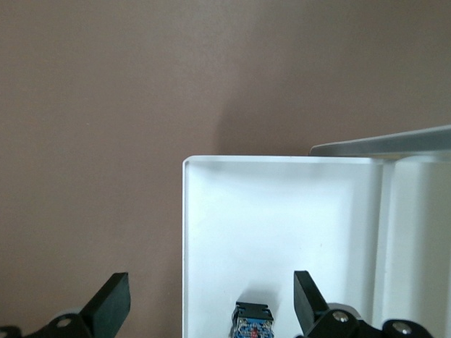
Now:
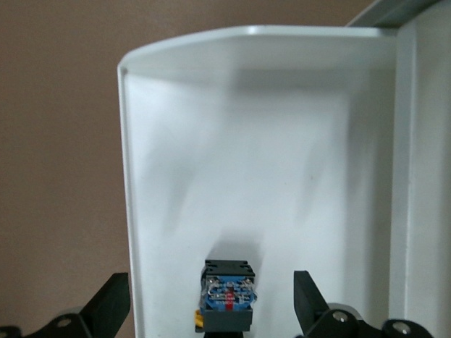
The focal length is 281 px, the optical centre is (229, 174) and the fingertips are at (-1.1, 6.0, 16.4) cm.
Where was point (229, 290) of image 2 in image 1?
[254, 329]
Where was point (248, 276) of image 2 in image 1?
[268, 320]
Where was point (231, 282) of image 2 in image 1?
[255, 323]
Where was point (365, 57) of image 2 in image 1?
[361, 174]
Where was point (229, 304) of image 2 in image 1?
out of view
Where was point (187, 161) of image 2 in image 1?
[228, 229]
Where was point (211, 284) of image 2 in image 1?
[241, 323]
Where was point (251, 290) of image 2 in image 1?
[270, 330]
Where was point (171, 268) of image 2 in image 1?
[210, 306]
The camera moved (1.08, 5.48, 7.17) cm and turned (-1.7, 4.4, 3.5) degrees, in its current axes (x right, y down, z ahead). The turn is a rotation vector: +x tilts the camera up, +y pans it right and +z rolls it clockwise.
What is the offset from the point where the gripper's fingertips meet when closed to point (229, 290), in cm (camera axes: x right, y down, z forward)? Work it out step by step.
In image 1: (254, 329)
Lens distortion: small, but the shift is too small to rely on once the turn is undone
Estimated depth ~ 18.3 cm
Right of the camera = (x - centre x) * depth / focal length = (229 - 229) * 18.3 / 281 = 0.0 cm
Down from the camera = (y - centre y) * depth / focal length = (290 - 174) * 18.3 / 281 = 7.6 cm
Offset = (right, down, depth) - fingertips = (0.0, 7.6, 18.3) - (-1.1, 6.0, 16.4) = (1.1, 1.6, 1.9) cm
Between the fingers? no
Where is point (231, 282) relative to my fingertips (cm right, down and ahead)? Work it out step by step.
In image 1: (255, 323)
Lens distortion: small
Corrected for the turn = (255, 323) rotated by (1.7, -4.4, -3.5) degrees = (242, 311)
Shift in y = 311 - 282 = 29 px
Pixels from centre = 311 - 174 = 137 px
Depth = (focal length * move down - pixels from centre * move ahead) / shift = (281 * 5.48 - 137 * 7.17) / 29 = (1539.88 - 982.29) / 29 = 557.59 / 29 = 19.2 cm
Right of the camera = (x - centre x) * depth / focal length = (231 - 229) * 19.2 / 281 = 0.1 cm
Down from the camera = (y - centre y) * depth / focal length = (282 - 174) * 19.2 / 281 = 7.4 cm
Offset = (right, down, depth) - fingertips = (0.1, 7.4, 19.2) - (-1.1, 6.0, 16.4) = (1.2, 1.4, 2.8) cm
Between the fingers? no
